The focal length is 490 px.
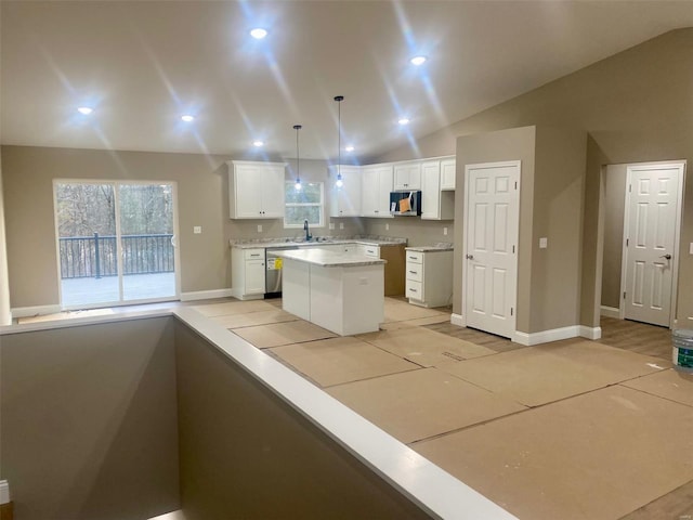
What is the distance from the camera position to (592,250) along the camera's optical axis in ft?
19.1

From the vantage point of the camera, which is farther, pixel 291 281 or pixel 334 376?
pixel 291 281

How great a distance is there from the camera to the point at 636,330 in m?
6.16

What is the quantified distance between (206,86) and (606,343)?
5.37 meters

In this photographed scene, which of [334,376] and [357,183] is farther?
[357,183]

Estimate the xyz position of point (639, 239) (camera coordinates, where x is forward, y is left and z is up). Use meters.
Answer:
(6.49, -3.90, 0.27)

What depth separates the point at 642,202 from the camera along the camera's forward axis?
6418 millimetres

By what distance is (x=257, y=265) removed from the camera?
26.9 ft

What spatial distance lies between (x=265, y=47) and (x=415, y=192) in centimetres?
416

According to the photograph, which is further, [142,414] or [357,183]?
[357,183]

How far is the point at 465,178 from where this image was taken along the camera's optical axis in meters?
6.20

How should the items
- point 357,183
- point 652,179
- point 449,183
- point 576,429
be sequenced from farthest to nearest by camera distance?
point 357,183 → point 449,183 → point 652,179 → point 576,429

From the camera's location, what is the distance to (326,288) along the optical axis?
5.99 m

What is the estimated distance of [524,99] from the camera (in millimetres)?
6465

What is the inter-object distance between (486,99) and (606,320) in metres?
3.48

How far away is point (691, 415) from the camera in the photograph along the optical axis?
3.65m

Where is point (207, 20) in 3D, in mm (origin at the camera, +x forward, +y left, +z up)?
(3957, 1130, 1947)

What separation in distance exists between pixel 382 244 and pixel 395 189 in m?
1.02

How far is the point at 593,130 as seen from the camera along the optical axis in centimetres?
568

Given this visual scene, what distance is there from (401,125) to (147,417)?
217 inches

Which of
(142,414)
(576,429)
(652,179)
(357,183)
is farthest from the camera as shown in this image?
(357,183)

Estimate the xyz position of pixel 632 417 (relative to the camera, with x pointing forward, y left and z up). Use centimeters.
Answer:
(362, -213, -117)

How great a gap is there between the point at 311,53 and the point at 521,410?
3.75 m
